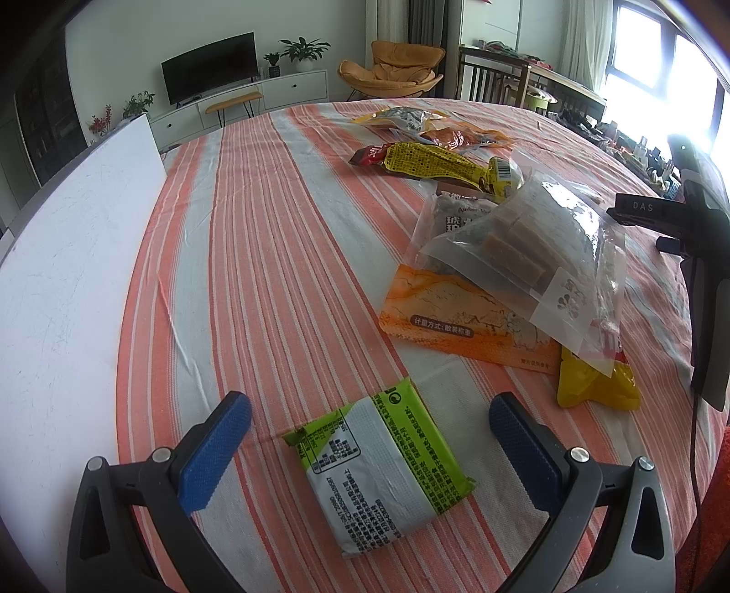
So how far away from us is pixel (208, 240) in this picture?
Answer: Pixel (208, 240) sits about 17.8 centimetres away.
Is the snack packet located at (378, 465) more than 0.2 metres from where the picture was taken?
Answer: Nope
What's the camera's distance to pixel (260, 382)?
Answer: Estimated at 11.8 centimetres.
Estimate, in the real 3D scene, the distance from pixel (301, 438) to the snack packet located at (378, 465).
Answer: It's about 3.1 centimetres.
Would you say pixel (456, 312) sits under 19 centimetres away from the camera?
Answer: Yep
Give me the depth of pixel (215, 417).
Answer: 8.4 centimetres or so.
